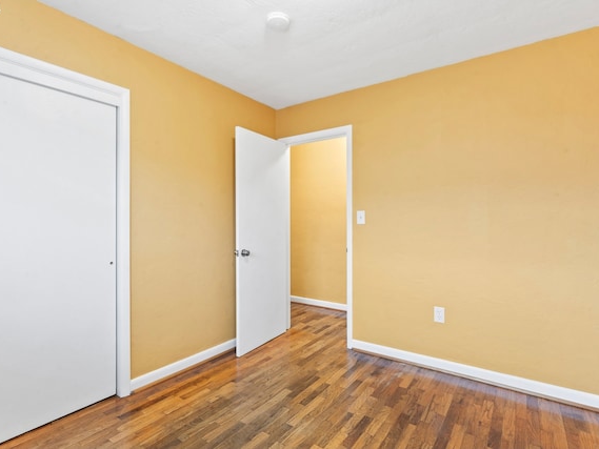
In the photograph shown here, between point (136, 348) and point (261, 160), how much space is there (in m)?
1.97

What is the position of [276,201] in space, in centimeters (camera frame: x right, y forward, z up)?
(-26, 332, 25)

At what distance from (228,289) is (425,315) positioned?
1.79m

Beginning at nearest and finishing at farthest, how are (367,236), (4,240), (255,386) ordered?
(4,240) < (255,386) < (367,236)

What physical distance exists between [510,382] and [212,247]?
257 centimetres

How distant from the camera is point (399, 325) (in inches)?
110

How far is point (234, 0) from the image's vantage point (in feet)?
5.72

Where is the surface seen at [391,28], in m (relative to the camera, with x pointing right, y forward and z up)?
(0.60, 2.05, 1.29)

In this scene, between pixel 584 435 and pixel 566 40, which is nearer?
pixel 584 435

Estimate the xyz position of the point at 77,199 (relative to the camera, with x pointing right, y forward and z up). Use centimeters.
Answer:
(-141, 191, 16)

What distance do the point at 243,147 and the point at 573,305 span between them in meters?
2.80

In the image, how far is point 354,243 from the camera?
3.02 m

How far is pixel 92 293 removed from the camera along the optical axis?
1991 millimetres

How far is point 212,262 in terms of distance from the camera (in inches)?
110

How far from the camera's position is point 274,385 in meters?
2.31

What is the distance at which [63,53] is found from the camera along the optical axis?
1829 millimetres

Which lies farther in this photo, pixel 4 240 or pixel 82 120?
pixel 82 120

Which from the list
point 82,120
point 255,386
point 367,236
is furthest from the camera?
point 367,236

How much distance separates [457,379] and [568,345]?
0.77 meters

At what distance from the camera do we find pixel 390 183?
2844 mm

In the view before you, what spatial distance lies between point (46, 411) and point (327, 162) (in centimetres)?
379

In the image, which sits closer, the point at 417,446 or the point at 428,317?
the point at 417,446

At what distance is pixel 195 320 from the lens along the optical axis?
2.62m
